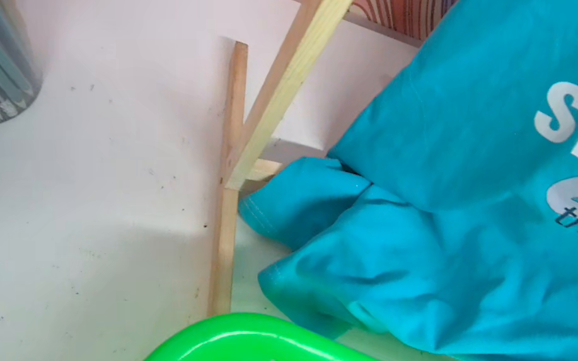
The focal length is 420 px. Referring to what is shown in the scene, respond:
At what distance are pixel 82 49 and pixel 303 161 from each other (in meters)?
0.211

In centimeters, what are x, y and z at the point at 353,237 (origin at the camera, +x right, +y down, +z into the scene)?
(5.0, 4.0, 31.2)

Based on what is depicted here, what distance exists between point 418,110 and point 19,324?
0.298 m

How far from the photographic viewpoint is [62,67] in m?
0.372

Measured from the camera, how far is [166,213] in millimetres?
348

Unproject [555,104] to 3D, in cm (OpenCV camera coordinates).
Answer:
(15.9, -4.3, 23.3)

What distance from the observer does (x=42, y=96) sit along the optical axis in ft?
1.167

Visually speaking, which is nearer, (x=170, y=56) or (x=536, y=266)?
(x=536, y=266)

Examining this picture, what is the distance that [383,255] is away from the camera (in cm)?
31.4

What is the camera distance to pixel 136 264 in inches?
12.79

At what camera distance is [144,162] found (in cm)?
36.0

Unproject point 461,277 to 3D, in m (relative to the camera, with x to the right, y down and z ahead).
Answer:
(0.133, 0.069, 0.311)

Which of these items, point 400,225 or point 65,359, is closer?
point 65,359

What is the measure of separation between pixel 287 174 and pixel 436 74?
5.32 inches

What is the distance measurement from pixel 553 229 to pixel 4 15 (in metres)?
0.362

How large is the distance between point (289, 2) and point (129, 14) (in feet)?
0.588

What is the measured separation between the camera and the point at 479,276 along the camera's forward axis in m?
0.300

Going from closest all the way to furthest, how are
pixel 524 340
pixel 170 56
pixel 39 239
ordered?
pixel 524 340 < pixel 39 239 < pixel 170 56

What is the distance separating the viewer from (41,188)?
32.6cm

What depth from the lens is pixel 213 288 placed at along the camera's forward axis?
0.322 meters

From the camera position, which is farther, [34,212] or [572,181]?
[34,212]

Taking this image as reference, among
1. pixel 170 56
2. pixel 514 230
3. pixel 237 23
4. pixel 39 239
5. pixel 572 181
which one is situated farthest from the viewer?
pixel 237 23

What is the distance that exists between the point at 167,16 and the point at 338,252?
28.2 centimetres
